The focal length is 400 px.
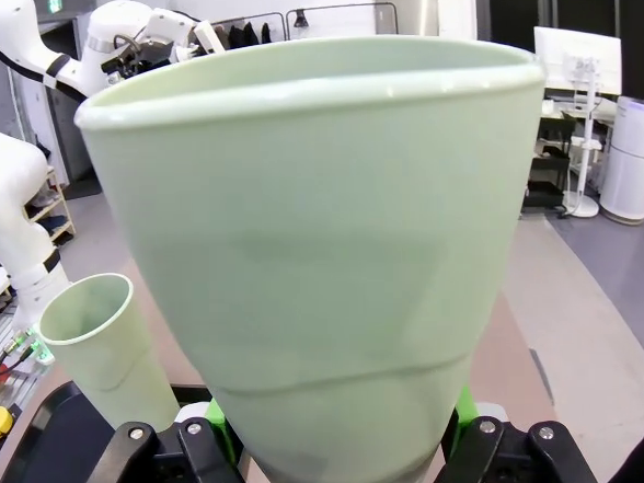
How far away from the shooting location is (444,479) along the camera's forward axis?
7.9 centimetres

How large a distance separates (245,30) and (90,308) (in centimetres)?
359.5

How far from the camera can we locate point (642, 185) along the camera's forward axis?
2.05 m

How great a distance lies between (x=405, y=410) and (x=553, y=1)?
4.66 metres

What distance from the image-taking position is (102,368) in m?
0.24

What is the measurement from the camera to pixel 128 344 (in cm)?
26.0

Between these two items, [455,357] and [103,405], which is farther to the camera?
[103,405]

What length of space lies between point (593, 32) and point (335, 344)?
15.996ft

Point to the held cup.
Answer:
[322, 259]

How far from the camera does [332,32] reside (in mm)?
3471

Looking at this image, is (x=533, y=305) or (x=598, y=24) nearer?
(x=533, y=305)

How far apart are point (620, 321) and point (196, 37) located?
6.526 feet

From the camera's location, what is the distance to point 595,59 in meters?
2.00

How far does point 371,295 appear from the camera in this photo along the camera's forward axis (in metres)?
0.06

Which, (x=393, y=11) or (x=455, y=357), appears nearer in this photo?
(x=455, y=357)

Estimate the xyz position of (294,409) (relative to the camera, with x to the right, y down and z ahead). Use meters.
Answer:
(-0.006, 0.035, 0.078)

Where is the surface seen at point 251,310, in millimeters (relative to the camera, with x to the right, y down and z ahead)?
(-12, 11, 64)

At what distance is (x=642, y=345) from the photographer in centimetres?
132.9
